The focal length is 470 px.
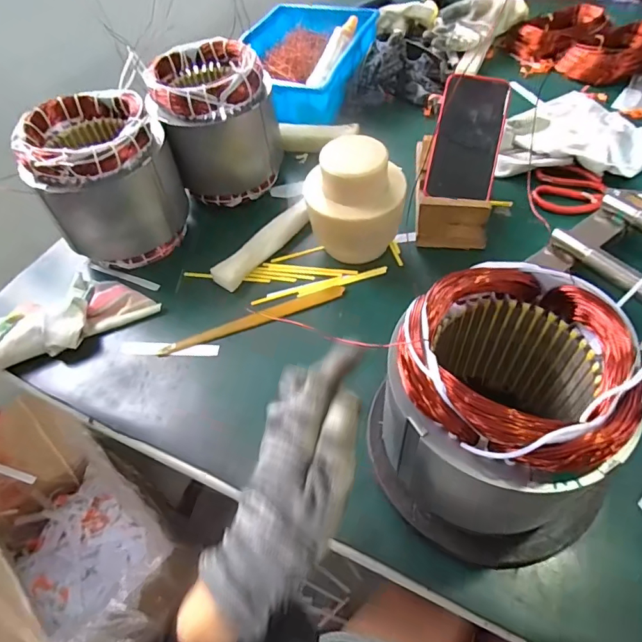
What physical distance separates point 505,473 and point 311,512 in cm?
11.5

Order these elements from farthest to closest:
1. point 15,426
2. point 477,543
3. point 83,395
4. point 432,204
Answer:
point 15,426 → point 432,204 → point 83,395 → point 477,543

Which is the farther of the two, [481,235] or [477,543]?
[481,235]

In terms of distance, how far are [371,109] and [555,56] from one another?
347 millimetres

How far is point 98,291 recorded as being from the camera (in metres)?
0.541

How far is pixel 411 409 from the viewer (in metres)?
0.290

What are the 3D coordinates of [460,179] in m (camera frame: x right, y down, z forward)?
(0.172, -0.174, 0.569)

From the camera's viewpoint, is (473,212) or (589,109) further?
(589,109)

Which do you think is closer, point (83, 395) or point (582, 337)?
point (582, 337)

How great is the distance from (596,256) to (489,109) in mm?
219

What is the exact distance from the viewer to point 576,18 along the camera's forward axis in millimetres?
827

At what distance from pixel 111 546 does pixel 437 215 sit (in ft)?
2.752

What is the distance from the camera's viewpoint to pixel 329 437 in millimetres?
267

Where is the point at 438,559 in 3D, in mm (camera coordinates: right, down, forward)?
(98, 197, 391)

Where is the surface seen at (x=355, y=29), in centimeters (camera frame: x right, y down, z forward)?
(5.6, -47.9, 75.4)

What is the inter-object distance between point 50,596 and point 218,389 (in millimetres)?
646

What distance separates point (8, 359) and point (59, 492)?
1.797 ft

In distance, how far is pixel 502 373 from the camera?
0.398 meters

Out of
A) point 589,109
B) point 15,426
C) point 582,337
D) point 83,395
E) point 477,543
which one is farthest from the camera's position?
point 15,426

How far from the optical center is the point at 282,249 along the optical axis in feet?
1.900

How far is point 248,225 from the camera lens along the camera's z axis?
0.651m

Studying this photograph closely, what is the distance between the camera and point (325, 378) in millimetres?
290

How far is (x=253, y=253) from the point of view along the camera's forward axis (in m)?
0.558
